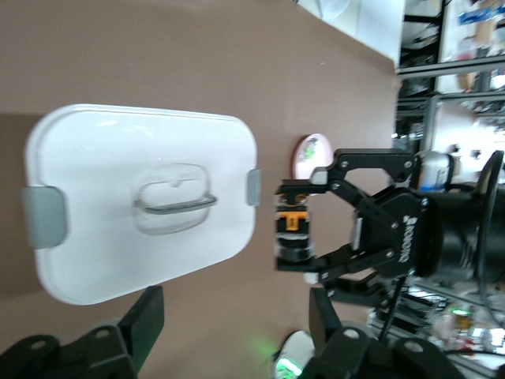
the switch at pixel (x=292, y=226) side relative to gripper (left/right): right
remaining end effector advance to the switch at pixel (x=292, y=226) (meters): 0.096
